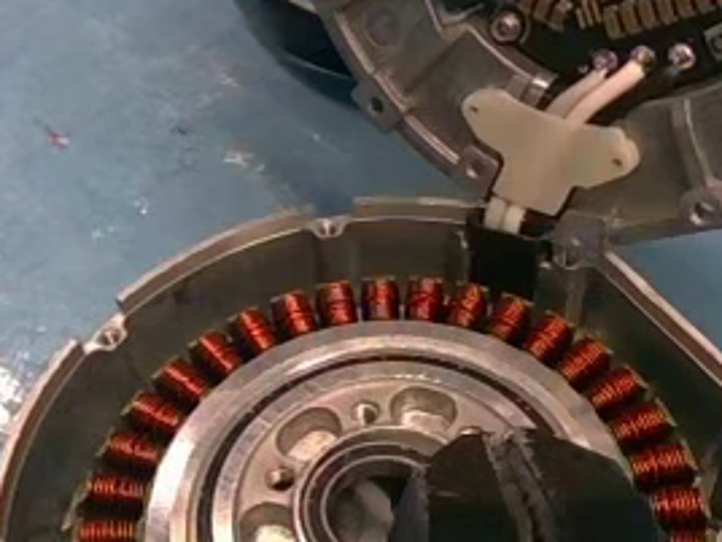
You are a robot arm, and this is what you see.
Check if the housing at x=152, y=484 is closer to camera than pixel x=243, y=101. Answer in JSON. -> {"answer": true}
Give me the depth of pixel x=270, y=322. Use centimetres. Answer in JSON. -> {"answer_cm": 15.6}
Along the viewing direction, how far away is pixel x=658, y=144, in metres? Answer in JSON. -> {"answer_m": 0.144}
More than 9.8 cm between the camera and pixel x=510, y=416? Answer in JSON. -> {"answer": true}
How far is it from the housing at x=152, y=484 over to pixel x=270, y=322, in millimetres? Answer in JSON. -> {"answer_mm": 31}
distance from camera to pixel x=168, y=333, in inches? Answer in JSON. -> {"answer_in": 6.0}
